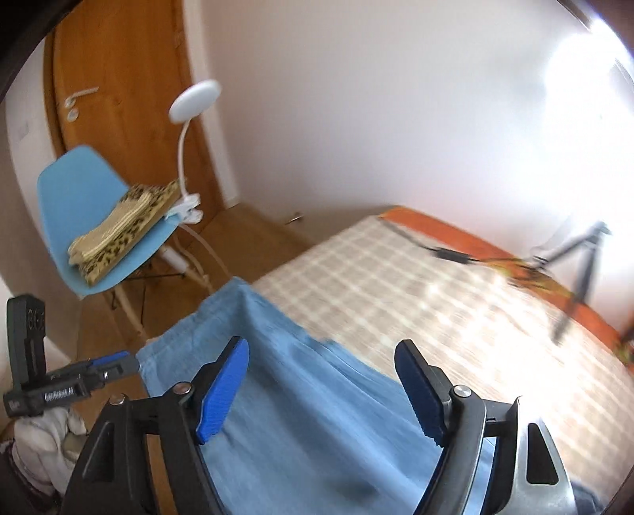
Point (383, 365) and the bed near (456, 301) are 14.8 cm apart.
Looking at point (203, 376) and point (524, 210), the one further back is point (524, 210).
In this photo, of point (293, 346) and point (271, 113), the more distant one is point (271, 113).
